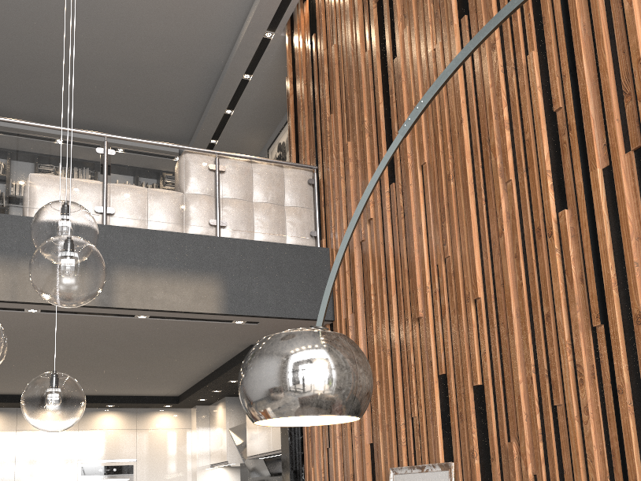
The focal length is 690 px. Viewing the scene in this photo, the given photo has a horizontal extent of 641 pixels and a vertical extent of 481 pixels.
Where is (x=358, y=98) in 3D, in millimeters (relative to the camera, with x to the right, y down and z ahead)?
(288, -1048, 5412)

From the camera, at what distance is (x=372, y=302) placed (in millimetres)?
4811

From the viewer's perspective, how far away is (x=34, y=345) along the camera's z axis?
5772 mm

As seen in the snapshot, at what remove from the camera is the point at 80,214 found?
258 cm

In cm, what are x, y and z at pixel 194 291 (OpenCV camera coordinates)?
(-92, 37, 505)

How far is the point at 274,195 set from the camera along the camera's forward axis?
5.68m

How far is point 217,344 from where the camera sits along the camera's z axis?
6055 millimetres

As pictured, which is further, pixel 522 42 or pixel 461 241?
pixel 461 241

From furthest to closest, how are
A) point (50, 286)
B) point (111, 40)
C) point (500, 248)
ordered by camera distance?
point (111, 40) > point (500, 248) > point (50, 286)

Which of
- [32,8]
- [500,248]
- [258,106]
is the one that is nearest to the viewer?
[500,248]

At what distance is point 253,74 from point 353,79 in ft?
8.38

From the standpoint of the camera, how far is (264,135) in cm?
901

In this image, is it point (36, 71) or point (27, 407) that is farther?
point (36, 71)

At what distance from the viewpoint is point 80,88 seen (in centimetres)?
830

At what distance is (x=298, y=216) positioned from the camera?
570 centimetres

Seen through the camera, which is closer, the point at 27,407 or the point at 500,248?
the point at 27,407

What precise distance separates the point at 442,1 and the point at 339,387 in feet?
11.3

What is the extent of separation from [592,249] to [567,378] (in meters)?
0.57

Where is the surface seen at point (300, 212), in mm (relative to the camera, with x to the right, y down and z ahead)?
(-163, -215, 5721)

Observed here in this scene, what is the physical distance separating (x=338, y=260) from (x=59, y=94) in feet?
25.0

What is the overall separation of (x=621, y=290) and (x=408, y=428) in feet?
5.96

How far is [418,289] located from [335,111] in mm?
2064

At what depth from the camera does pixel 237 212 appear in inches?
217
